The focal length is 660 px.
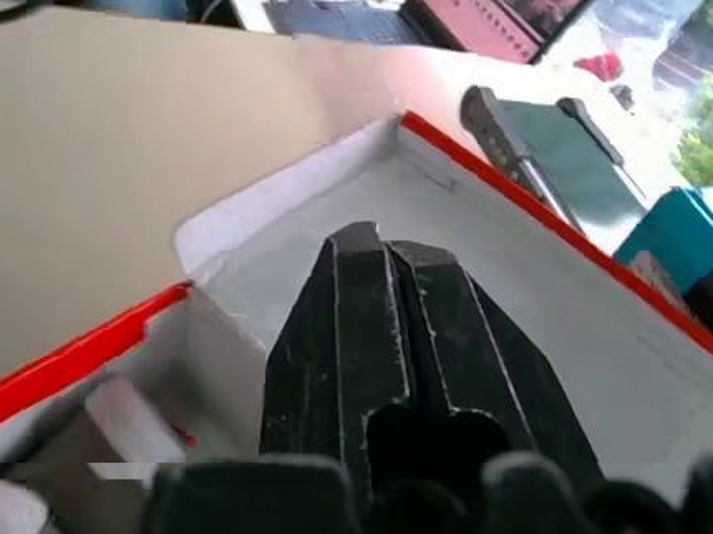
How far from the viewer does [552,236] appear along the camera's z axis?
32.2 centimetres

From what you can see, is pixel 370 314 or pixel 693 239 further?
pixel 693 239

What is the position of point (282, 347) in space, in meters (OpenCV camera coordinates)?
(-0.009, 0.010, 0.080)

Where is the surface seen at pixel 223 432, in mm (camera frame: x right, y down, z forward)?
(-58, 72, 289)

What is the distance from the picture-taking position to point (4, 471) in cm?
23.3

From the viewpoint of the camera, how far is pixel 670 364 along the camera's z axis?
30.0 centimetres

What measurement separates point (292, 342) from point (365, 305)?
11 mm

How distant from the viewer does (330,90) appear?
23.13 inches

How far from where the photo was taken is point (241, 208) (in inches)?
10.70

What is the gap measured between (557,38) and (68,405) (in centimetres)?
85.2

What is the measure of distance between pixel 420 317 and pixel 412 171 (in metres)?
0.27

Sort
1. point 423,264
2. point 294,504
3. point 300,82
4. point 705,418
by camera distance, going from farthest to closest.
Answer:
point 300,82, point 705,418, point 423,264, point 294,504

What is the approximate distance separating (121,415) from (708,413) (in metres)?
0.24

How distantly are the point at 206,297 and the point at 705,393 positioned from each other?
8.51 inches

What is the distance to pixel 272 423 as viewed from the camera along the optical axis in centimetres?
7.0

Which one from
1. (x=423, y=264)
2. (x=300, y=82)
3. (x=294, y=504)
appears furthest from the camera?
(x=300, y=82)

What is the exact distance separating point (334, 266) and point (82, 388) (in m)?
0.19

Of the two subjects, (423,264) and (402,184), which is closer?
(423,264)

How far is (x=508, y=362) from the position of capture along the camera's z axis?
7.0 centimetres

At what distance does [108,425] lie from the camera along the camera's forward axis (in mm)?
243

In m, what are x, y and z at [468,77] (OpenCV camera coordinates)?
(0.123, -0.210, 0.713)

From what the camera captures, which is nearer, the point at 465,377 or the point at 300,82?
the point at 465,377

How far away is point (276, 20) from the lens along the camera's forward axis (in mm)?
944
